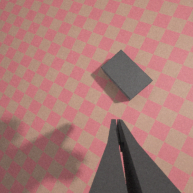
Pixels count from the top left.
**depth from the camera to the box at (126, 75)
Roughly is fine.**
6in

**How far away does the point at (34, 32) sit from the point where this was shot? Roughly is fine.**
10in

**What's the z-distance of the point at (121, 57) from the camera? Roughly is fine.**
6in

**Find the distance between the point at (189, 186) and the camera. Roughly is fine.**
6in

